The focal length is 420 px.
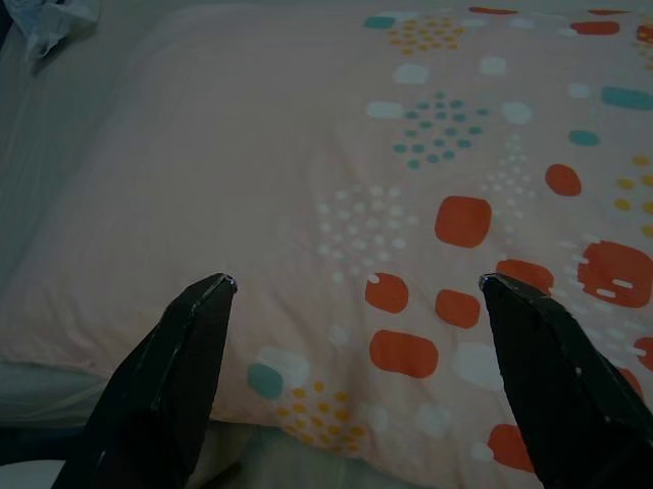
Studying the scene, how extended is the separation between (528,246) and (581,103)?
4.26 inches

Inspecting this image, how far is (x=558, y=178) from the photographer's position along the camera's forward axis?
0.799 ft

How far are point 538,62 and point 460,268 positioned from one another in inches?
6.43

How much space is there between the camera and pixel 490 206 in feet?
0.805

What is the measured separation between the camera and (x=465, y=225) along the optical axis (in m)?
0.246

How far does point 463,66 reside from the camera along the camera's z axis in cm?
29.6

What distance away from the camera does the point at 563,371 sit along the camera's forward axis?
76 mm

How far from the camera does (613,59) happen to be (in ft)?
0.934

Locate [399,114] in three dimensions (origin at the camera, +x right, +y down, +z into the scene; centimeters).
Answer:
(4.9, -8.9, 28.7)

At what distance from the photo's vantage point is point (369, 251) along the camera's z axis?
10.16 inches

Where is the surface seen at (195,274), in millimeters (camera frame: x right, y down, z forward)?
(-91, 21, 290)

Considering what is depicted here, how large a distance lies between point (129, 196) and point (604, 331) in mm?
331

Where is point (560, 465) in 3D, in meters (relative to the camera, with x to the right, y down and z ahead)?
(0.042, 0.040, 0.075)

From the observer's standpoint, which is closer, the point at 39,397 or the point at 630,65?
the point at 630,65

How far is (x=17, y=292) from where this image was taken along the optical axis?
34.8 centimetres

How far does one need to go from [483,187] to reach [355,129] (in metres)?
0.096

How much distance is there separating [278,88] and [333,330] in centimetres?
19.4

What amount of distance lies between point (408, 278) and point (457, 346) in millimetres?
47

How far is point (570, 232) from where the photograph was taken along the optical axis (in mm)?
232

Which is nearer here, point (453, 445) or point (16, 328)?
point (453, 445)
